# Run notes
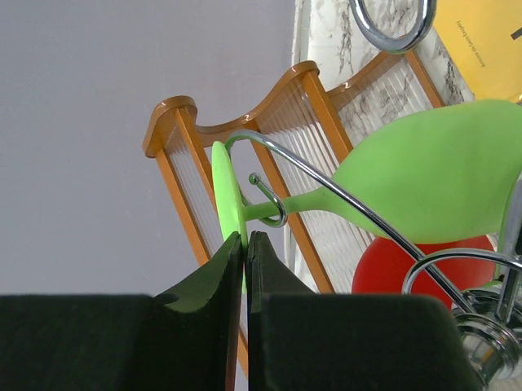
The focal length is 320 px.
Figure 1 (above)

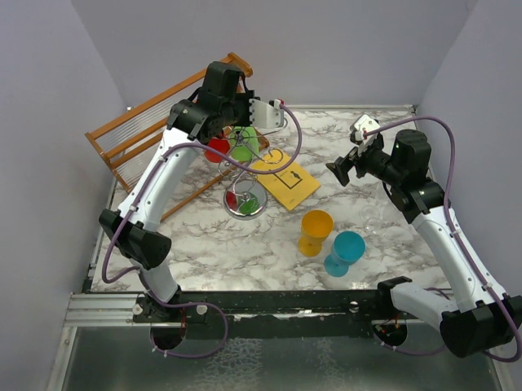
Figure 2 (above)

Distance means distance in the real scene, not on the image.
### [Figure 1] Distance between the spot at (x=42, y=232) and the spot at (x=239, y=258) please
Best guess: 40.8 centimetres.

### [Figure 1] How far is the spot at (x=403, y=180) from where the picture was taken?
That's 15.2 centimetres.

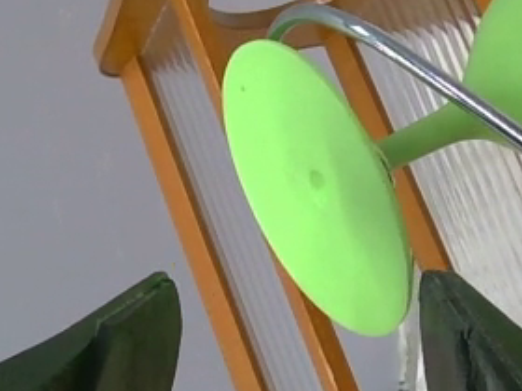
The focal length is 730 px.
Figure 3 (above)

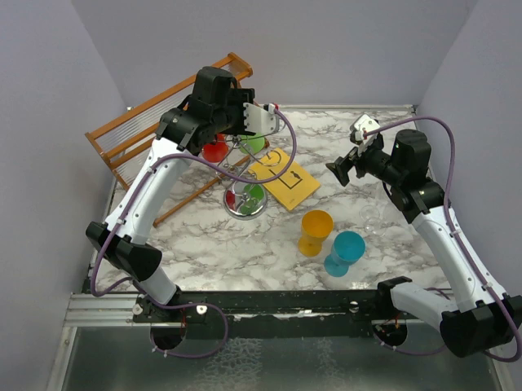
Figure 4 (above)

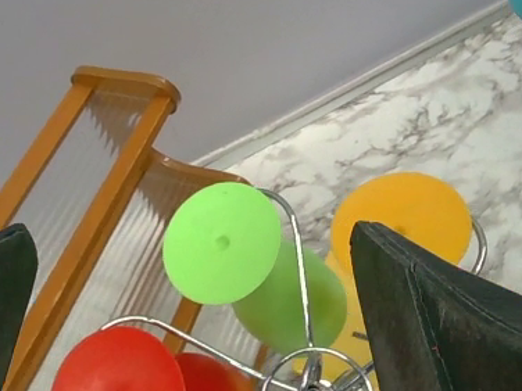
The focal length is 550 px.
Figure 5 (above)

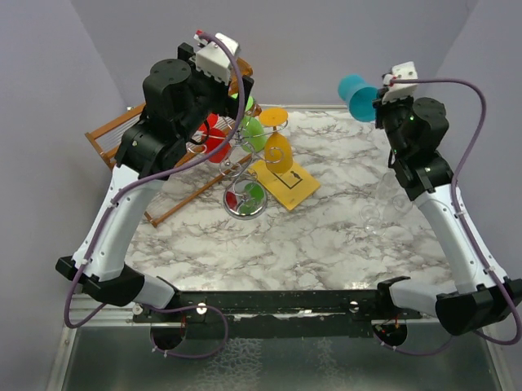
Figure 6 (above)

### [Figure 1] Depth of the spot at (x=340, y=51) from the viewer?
That's 47.7 centimetres.

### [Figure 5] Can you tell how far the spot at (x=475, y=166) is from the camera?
About 70.3 centimetres from the camera.

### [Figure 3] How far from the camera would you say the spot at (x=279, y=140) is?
About 18.4 centimetres.

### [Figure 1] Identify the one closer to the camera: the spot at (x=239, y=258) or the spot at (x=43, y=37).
The spot at (x=239, y=258), I think.

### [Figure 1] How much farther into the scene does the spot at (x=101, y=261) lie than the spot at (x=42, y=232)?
About 6.6 centimetres.

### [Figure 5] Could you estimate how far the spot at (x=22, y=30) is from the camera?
Roughly 52.5 centimetres.

